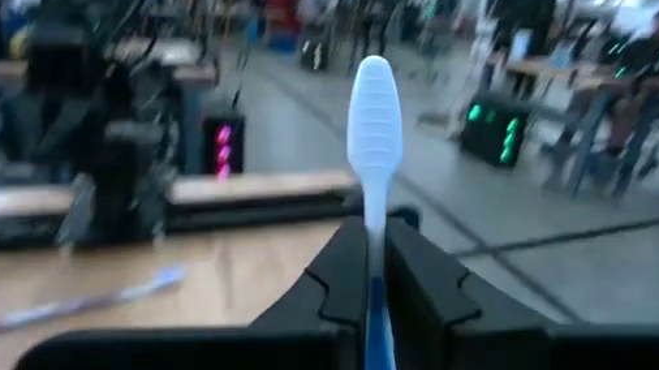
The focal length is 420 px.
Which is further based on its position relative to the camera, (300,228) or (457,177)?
(457,177)

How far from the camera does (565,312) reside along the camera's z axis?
179.6cm

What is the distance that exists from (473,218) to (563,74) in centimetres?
129.8

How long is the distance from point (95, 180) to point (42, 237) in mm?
95

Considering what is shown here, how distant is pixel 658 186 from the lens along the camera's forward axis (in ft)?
10.68

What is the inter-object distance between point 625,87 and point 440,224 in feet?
5.53

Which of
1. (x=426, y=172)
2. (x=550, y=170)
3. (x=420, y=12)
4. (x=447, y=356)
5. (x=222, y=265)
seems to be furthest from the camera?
(x=420, y=12)

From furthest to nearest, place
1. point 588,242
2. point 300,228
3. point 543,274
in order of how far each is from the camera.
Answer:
point 588,242 > point 543,274 > point 300,228

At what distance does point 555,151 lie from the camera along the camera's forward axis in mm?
3390

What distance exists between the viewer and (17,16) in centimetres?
160.9

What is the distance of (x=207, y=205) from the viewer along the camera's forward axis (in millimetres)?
638

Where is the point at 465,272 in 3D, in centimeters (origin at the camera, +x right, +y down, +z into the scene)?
(2.4, 1.5, 7.4)

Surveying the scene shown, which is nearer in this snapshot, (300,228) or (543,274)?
(300,228)

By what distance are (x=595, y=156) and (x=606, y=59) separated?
0.74m

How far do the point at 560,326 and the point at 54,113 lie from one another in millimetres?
446

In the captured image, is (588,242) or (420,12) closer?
(588,242)

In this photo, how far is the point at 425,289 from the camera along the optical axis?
70 mm

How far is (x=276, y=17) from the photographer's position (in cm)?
554.0

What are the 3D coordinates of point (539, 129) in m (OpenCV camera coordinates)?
(1.802, -0.475, 3.541)

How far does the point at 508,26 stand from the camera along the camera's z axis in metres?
3.30

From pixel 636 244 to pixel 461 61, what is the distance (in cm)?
345.1

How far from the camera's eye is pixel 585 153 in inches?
114.97

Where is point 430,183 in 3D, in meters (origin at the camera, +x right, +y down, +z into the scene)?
(0.713, -0.017, 2.965)
